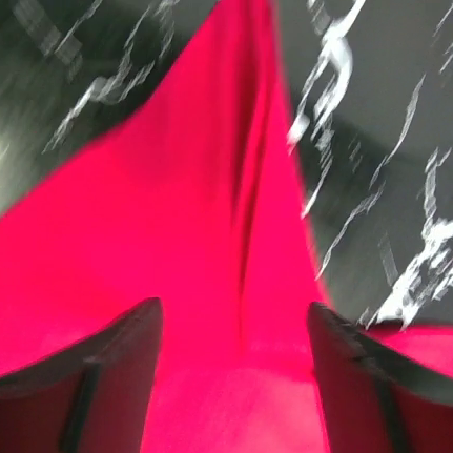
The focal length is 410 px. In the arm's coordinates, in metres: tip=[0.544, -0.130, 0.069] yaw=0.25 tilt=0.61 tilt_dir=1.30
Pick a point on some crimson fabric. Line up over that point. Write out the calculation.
Crimson fabric: pixel (173, 209)
Where the gripper would land: (200, 260)
Offset right in the picture: about -0.012 m
Offset up in the picture: about 0.026 m
Picture right, in the arm's axes = (cos(yaw), sin(yaw)) = (cos(0.25), sin(0.25)) = (0.969, 0.247)
Picture up, in the arm's axes = (-sin(yaw), cos(yaw)) = (-0.247, 0.969)
Move = offset right * picture right + offset up * picture up = -0.012 * (0.969, 0.247) + 0.026 * (-0.247, 0.969) = (-0.018, 0.022) m
Goal = tip + move = (0.544, -0.130) + (-0.018, 0.022) = (0.526, -0.108) m
Length of the move = sqrt((-0.018)^2 + 0.022^2) = 0.028 m
Already lined up (within 0.02 m)? 0.028 >= 0.02, so no
